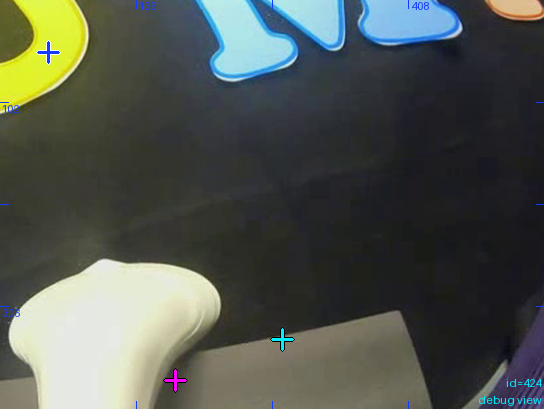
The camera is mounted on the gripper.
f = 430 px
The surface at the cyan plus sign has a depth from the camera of 21.7 centimetres.
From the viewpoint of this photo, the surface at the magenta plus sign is 20.2 centimetres away.
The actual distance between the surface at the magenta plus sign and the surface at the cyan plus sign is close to 6.2 centimetres.
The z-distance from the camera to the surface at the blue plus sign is 50.5 centimetres.
